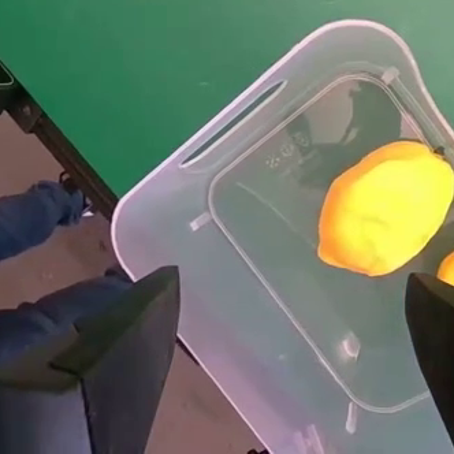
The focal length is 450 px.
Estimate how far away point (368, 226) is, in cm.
18.3
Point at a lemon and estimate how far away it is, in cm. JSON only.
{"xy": [393, 193], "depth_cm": 17.9}
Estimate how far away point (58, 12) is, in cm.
26.5
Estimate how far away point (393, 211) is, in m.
0.181
